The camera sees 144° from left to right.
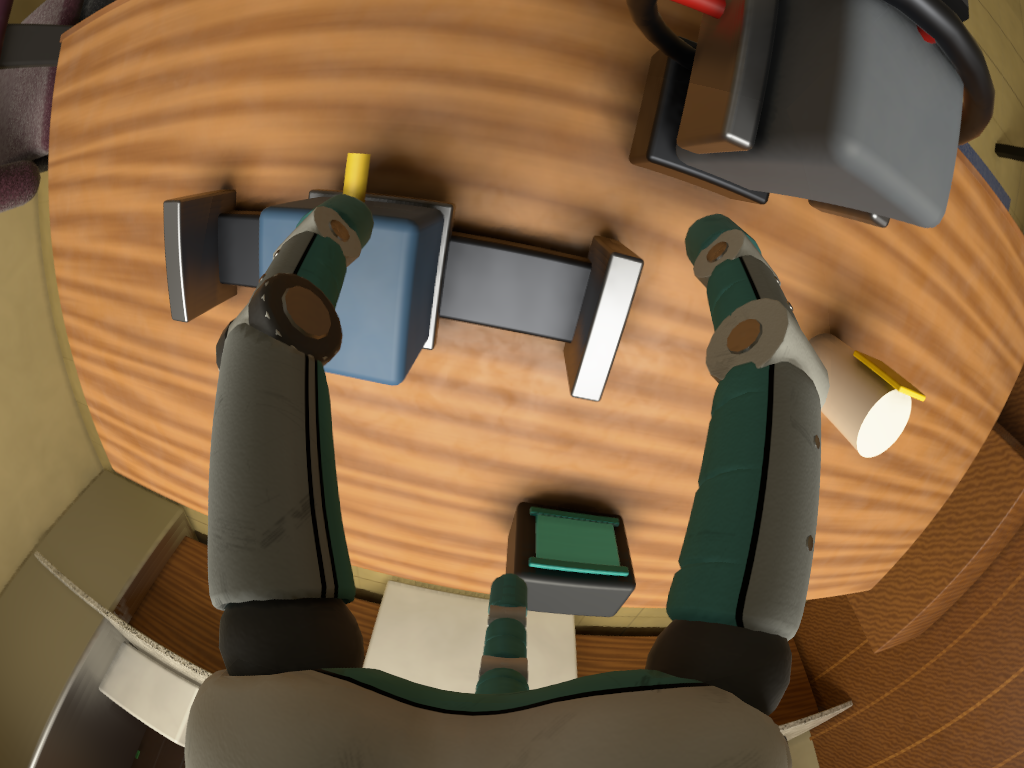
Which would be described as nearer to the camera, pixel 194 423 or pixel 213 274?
pixel 213 274

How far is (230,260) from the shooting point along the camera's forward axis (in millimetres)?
302

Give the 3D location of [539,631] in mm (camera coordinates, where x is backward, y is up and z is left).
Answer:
(-1815, -1267, -141)

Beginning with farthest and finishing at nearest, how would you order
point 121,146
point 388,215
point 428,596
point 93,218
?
point 428,596, point 93,218, point 121,146, point 388,215

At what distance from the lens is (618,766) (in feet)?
0.07

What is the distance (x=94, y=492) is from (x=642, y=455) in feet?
10.50

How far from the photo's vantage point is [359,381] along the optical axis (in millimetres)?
389

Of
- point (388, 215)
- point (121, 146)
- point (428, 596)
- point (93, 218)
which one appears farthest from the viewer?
point (428, 596)

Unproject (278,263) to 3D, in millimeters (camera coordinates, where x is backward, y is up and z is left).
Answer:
(-67, 23, 45)

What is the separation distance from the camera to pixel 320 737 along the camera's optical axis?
2.3cm

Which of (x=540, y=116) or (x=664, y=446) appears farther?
(x=664, y=446)

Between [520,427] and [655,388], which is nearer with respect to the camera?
[655,388]

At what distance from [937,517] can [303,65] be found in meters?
2.29

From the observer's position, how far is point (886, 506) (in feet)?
1.53

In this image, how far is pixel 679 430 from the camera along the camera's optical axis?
401 millimetres

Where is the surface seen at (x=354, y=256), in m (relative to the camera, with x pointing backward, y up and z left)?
(-0.086, 0.030, 0.037)

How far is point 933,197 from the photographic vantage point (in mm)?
77

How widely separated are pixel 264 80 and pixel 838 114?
0.41 meters

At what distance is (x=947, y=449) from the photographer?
16.00 inches

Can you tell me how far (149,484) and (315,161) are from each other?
0.66 metres

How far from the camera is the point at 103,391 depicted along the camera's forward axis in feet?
1.39

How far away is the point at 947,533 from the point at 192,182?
237.1cm

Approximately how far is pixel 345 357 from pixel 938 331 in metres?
0.67
